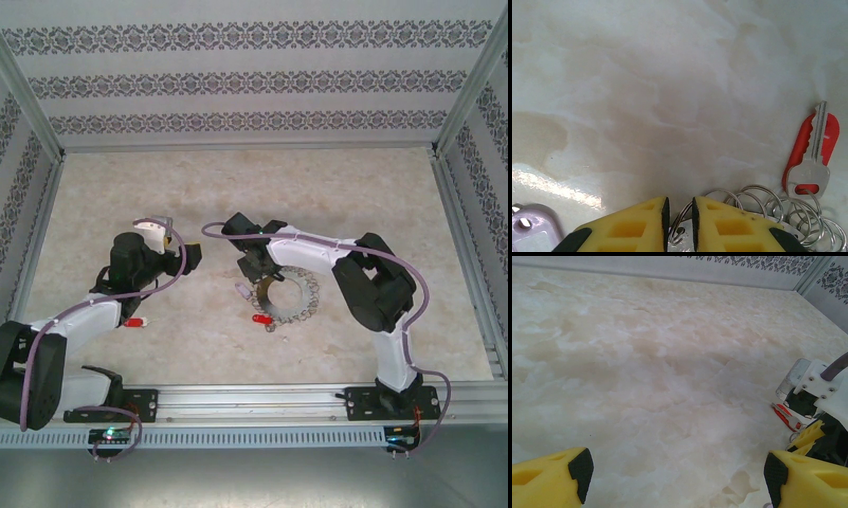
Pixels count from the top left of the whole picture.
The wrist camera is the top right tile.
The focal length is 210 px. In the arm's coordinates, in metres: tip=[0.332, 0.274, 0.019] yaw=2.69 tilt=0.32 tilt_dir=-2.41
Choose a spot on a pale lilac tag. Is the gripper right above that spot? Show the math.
Pale lilac tag: pixel (524, 223)
Spot straight below the gripper: (678, 195)
Offset right in the picture ≈ -0.072 m
Offset up in the picture ≈ -0.008 m
Picture right, in the arm's axes = (cos(yaw), sin(yaw)) = (cos(2.69), sin(2.69)) = (-0.900, 0.436)
Picture up, in the arm's axes = (-sin(yaw), cos(yaw)) = (-0.436, -0.900)
Move = offset right * picture right + offset up * picture up = -0.072 * (-0.900, 0.436) + (-0.008) * (-0.436, -0.900) = (0.068, -0.024) m
New position = tip + move = (0.332, 0.274) + (0.068, -0.024) = (0.400, 0.250) m
Length of the move = sqrt(0.068^2 + (-0.024)^2) = 0.072 m
Lined up (within 0.02 m)? 0.072 >= 0.02, so no
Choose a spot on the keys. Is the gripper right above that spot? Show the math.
Keys: pixel (799, 149)
Spot straight below the gripper: (678, 195)
Offset right in the picture ≈ 0.064 m
Offset up in the picture ≈ 0.022 m
Picture right, in the arm's axes = (cos(yaw), sin(yaw)) = (cos(2.69), sin(2.69)) = (-0.900, 0.436)
Picture up, in the arm's axes = (-sin(yaw), cos(yaw)) = (-0.436, -0.900)
Move = offset right * picture right + offset up * picture up = 0.064 * (-0.900, 0.436) + 0.022 * (-0.436, -0.900) = (-0.067, 0.008) m
New position = tip + move = (0.332, 0.274) + (-0.067, 0.008) = (0.265, 0.282) m
Length of the move = sqrt((-0.067)^2 + 0.008^2) = 0.067 m
Lined up (within 0.02 m)? 0.067 >= 0.02, so no
